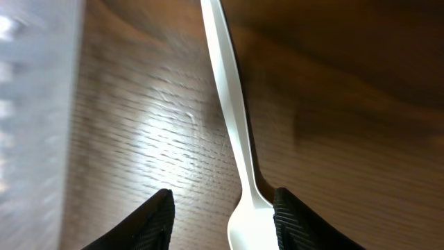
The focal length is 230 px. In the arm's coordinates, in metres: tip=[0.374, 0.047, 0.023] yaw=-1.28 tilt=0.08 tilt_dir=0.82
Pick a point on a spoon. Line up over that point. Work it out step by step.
Spoon: pixel (228, 118)
Spot straight below the gripper: (223, 163)
Offset right in the picture ≈ 0.003 m
Offset up in the picture ≈ 0.027 m
Picture right, in the arm's axes = (cos(yaw), sin(yaw)) = (cos(-1.28), sin(-1.28)) = (0.287, -0.958)
Picture up, in the arm's axes = (-sin(yaw), cos(yaw)) = (0.958, 0.287)
Move = offset right * picture right + offset up * picture up = 0.003 * (0.287, -0.958) + 0.027 * (0.958, 0.287) = (0.027, 0.005) m
Goal = tip + move = (0.374, 0.047) + (0.027, 0.005) = (0.401, 0.052) m
Distance to move = sqrt(0.027^2 + 0.005^2) = 0.027 m
Lined up before moving (within 0.02 m)? 0.027 >= 0.02, so no
